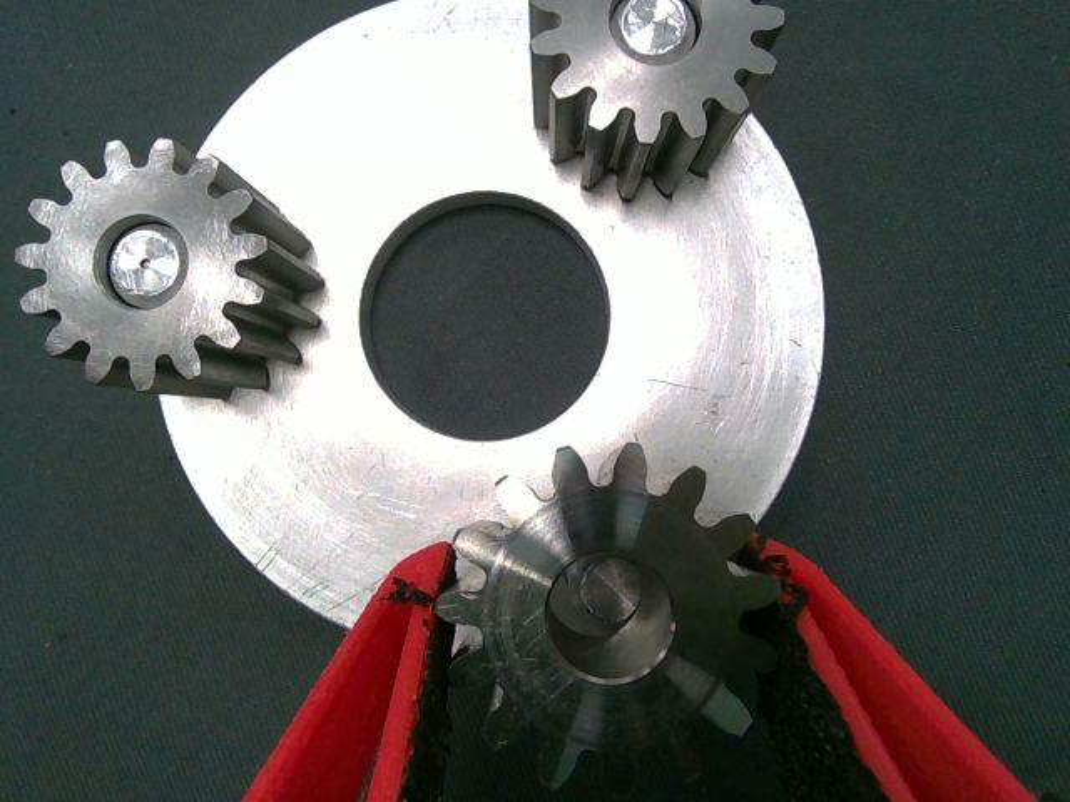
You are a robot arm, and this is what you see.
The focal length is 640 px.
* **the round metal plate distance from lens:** 133 mm.
